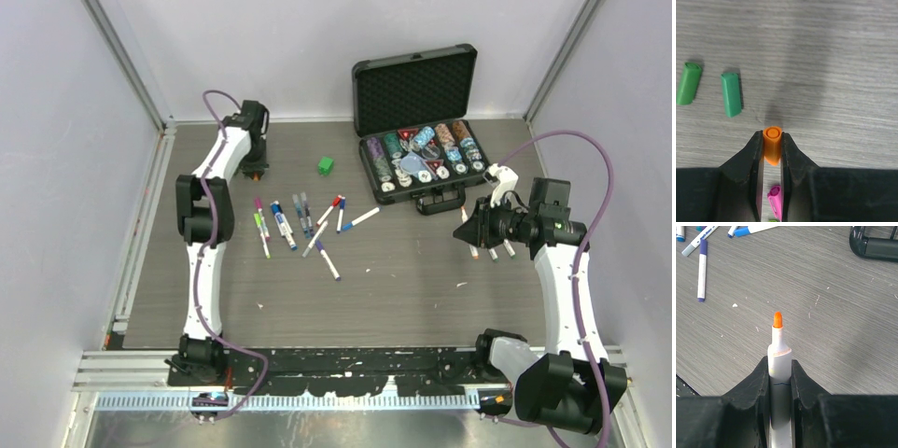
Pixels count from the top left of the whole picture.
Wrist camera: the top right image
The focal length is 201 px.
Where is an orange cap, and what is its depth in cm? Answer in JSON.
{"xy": [772, 144], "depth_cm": 13.1}
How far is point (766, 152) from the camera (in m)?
0.136
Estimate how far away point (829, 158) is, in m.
0.169
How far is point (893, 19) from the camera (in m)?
0.116
